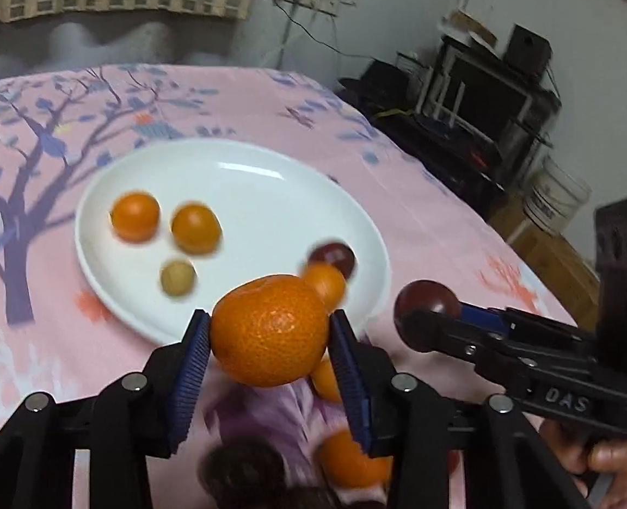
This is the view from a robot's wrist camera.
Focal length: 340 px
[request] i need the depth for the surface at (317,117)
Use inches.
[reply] The depth is 22.6 inches.
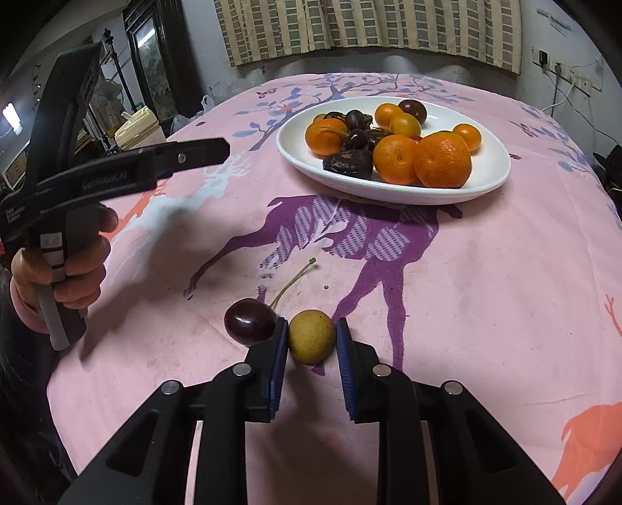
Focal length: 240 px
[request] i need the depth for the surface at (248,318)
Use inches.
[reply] The depth is 4.8 inches.
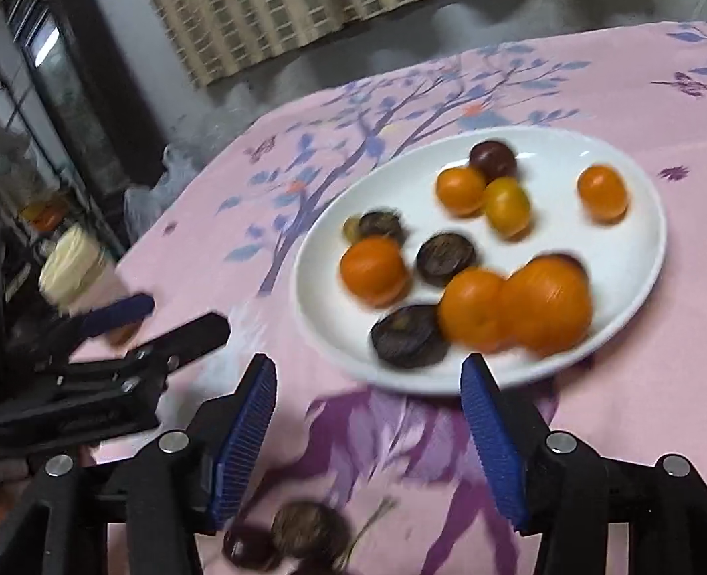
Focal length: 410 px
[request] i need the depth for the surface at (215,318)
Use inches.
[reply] The depth is 7.3 inches.
